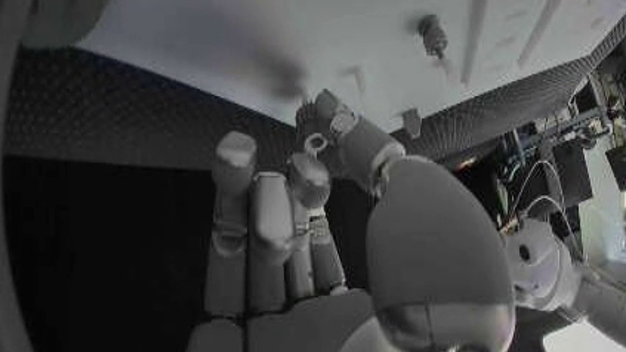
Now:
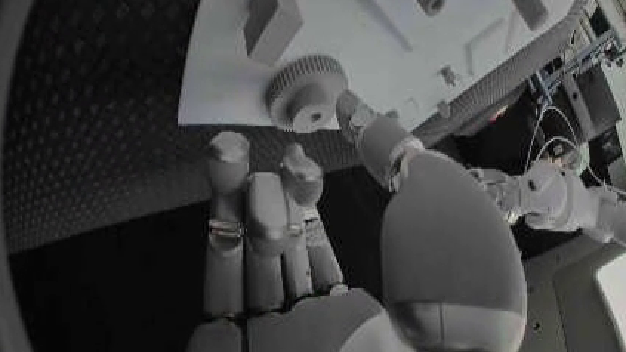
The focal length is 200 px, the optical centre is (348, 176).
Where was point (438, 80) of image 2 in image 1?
[410, 52]
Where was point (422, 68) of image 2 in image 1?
out of view
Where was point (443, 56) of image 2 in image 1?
out of view
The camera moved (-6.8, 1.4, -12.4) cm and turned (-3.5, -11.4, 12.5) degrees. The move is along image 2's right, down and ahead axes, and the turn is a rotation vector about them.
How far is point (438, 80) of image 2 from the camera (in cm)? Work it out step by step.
In image 1: (410, 52)
Lens distortion: too large to triangulate
Estimated depth ≈ 23.4 cm
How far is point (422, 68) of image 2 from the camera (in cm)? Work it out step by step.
In image 1: out of view, so can't triangulate
Estimated depth ≈ 18.9 cm
